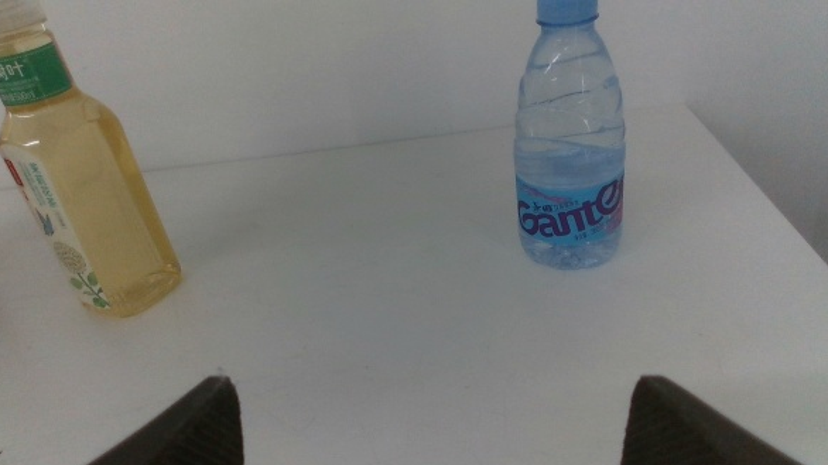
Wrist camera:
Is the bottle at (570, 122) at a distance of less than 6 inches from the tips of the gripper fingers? No.
